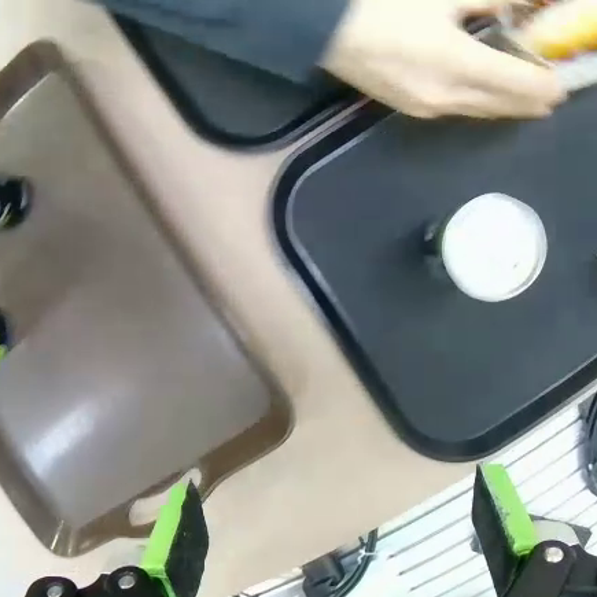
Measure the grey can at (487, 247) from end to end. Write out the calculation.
Real size: about 5.2 cm
Opposite edges: (463, 205), (515, 296)
Size in pixels = sqrt((515 - 463)^2 + (296 - 205)^2) = 105 px
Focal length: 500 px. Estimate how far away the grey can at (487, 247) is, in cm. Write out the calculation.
Distance = focal length * real size / size in pixels = 500 * 5.2 / 105 = 24.8 cm
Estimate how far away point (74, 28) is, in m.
0.334
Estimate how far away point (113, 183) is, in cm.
35.3
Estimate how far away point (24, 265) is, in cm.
37.0
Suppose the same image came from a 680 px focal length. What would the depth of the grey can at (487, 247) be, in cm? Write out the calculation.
Distance = focal length * real size / size in pixels = 680 * 5.2 / 105 = 33.7 cm
